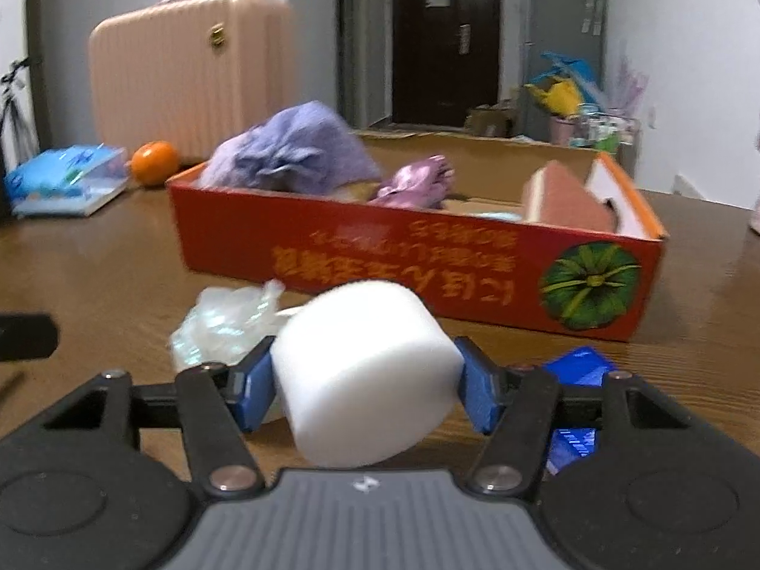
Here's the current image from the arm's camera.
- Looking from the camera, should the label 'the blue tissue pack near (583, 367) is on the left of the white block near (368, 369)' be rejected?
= yes
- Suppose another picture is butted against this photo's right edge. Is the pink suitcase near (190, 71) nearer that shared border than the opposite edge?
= no
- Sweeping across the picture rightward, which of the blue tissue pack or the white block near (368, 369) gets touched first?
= the white block
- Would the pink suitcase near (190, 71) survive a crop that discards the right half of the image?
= yes
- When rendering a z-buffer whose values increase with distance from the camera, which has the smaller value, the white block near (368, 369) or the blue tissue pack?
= the white block
